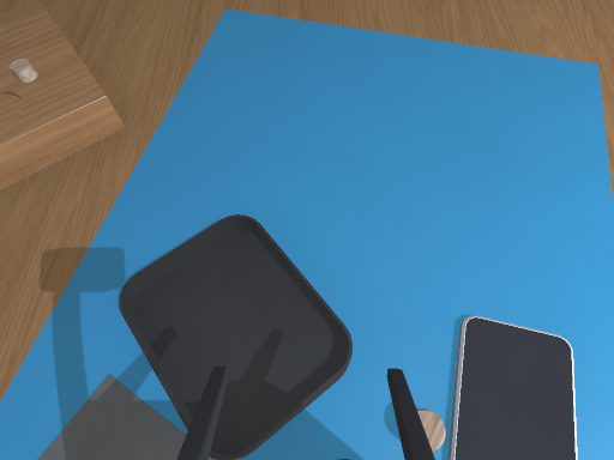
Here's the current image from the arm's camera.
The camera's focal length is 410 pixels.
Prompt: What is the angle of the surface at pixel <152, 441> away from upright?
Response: ~90 degrees

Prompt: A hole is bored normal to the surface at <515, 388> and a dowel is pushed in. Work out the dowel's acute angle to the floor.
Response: ~90 degrees

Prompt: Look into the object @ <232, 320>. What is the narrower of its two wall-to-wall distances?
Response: ~10.3 centimeters

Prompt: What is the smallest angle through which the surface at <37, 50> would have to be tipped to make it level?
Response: ~0 degrees

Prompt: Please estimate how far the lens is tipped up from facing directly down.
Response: ~29 degrees

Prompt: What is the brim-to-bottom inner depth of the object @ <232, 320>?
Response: ~2.0 centimeters

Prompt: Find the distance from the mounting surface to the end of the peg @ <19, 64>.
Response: ~1.2 centimeters

